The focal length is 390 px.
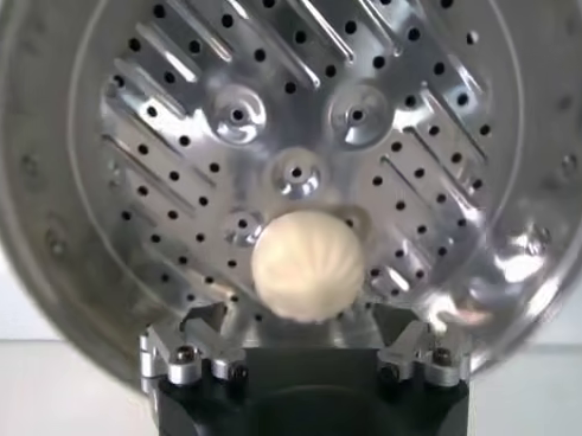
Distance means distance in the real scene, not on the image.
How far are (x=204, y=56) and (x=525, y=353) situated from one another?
0.530m

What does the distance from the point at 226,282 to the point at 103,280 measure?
0.271 feet

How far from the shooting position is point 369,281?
0.280 metres

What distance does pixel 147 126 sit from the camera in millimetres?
239

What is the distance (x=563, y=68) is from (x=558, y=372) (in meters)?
0.444

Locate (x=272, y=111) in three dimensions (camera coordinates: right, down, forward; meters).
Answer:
(-0.011, -0.063, 0.234)

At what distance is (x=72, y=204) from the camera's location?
23.9 cm

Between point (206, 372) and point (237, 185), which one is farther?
point (237, 185)

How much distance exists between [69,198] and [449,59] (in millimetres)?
237

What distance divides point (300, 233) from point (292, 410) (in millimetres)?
123

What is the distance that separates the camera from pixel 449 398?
0.141 meters

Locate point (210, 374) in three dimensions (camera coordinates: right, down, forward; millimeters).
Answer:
(-31, 60, 147)

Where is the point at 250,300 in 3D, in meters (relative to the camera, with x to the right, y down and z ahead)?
(-0.030, 0.061, 0.291)

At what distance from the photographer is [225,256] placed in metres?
0.276

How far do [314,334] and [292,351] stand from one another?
13.7 centimetres

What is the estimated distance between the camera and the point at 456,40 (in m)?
0.217

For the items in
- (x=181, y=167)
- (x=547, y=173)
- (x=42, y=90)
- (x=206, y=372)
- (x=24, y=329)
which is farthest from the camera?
(x=24, y=329)

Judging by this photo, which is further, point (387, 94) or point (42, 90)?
point (387, 94)

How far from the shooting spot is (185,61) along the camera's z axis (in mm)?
222

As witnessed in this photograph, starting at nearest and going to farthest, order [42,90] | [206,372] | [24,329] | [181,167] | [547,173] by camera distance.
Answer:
1. [206,372]
2. [42,90]
3. [547,173]
4. [181,167]
5. [24,329]

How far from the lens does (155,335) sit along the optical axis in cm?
15.8

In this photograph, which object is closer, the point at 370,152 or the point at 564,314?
the point at 370,152

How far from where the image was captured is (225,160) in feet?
0.812
